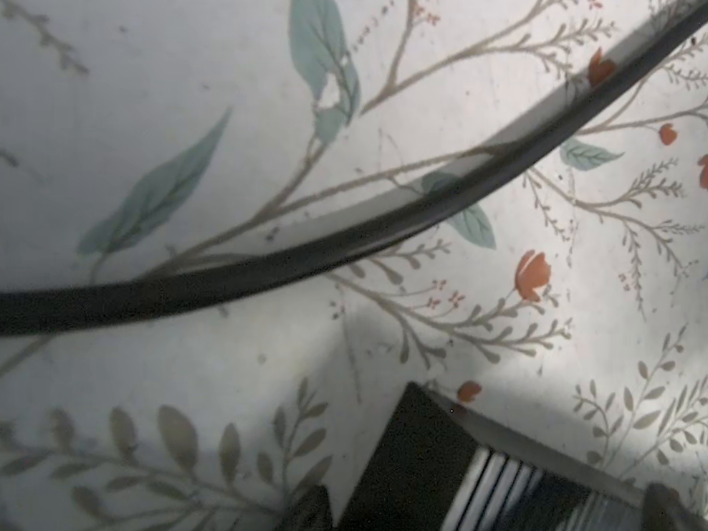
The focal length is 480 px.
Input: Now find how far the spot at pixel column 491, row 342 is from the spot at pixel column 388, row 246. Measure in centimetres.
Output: The spot at pixel column 388, row 246 and the spot at pixel column 491, row 342 are 3.6 centimetres apart.
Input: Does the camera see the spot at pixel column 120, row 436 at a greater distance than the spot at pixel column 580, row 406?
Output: no
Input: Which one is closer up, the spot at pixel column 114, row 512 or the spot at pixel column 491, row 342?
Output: The nearer to the camera, of the spot at pixel column 114, row 512 and the spot at pixel column 491, row 342, is the spot at pixel column 114, row 512.
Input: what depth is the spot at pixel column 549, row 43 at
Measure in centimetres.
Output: From the lens, the spot at pixel column 549, row 43 is about 10.6 centimetres away.
